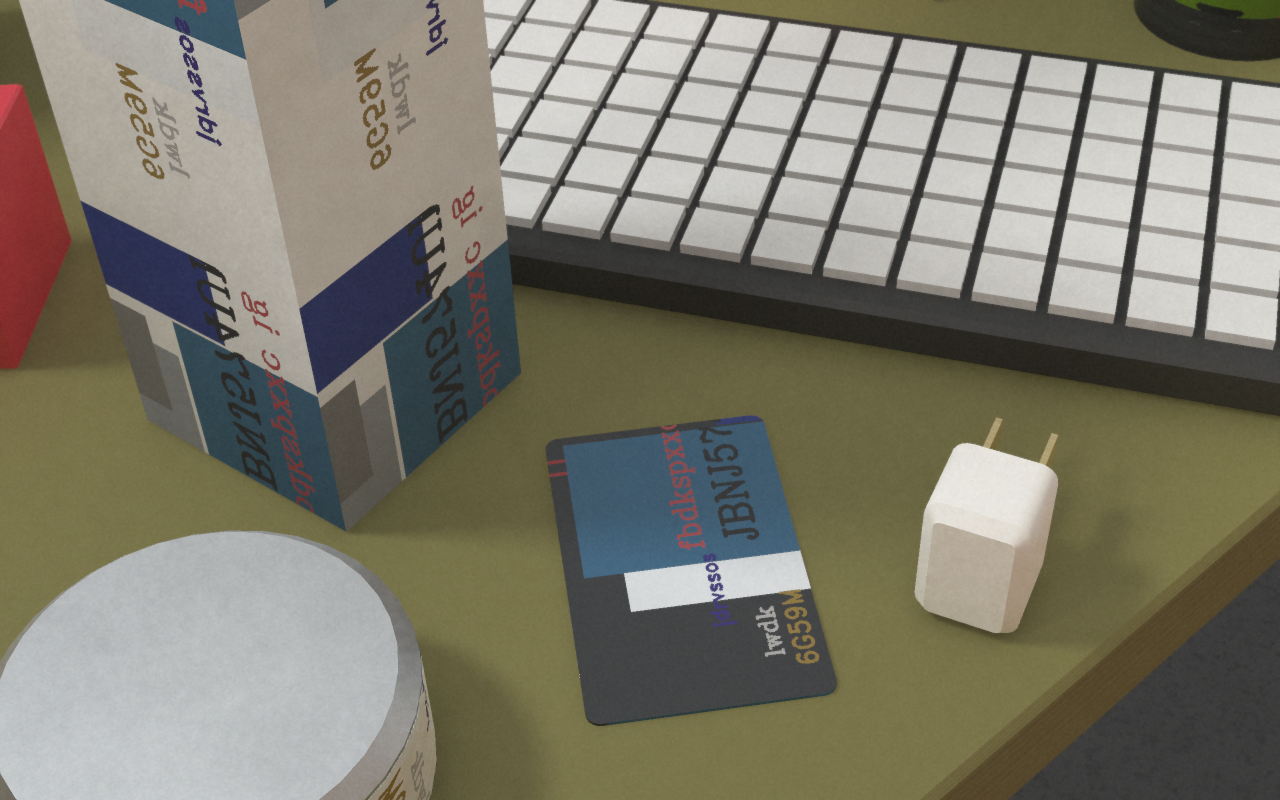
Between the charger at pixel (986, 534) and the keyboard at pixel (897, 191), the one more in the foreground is the charger.
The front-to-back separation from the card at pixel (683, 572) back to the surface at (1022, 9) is 6.7 in.
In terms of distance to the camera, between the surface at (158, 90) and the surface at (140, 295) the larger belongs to the surface at (140, 295).
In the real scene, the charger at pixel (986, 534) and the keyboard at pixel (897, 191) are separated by 5.5 in, point to point.
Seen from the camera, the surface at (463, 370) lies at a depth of 16.9 in.
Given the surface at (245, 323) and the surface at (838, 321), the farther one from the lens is the surface at (838, 321).
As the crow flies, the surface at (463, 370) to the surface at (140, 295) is 3.0 in.
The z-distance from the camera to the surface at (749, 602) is 15.5 in.
